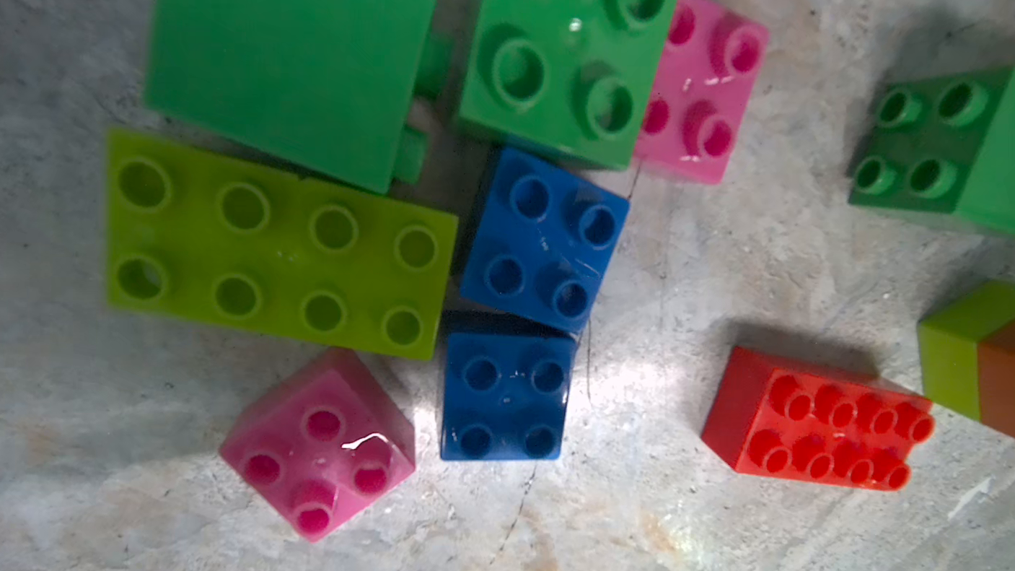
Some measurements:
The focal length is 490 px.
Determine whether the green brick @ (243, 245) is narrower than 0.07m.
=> Yes
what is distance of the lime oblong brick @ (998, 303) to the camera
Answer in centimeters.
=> The camera is 16.0cm from the lime oblong brick @ (998, 303).
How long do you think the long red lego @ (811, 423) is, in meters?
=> Around 0.069m, longest side.
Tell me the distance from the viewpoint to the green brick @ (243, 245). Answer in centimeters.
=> I'd say 9.4cm.
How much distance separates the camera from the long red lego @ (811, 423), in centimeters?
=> Roughly 14.8cm from the viewpoint.
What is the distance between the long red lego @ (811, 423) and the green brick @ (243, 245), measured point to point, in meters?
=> It comes to 0.157m.
